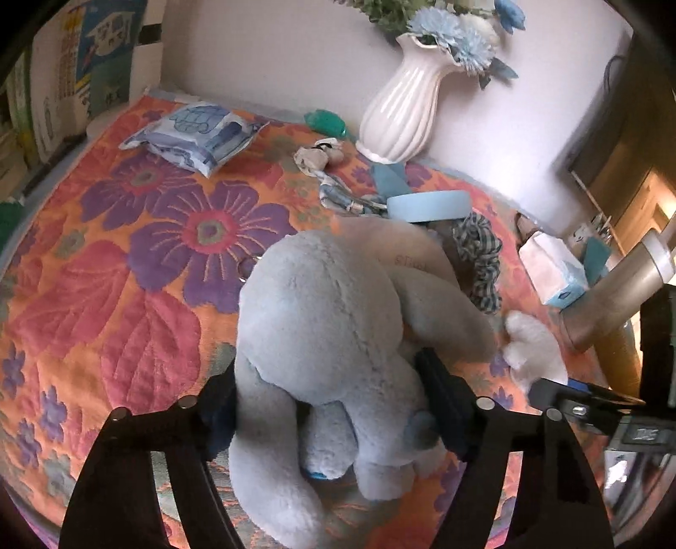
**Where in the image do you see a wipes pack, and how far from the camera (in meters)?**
<199, 135>, 0.156 m

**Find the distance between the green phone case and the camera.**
I can't tell, because I don't see any green phone case.

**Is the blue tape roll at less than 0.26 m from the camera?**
yes

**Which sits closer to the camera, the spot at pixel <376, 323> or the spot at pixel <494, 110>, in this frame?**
Should be the spot at pixel <376, 323>.

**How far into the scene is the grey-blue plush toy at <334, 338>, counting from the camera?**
0.081 m from the camera.

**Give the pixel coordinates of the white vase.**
<406, 114>

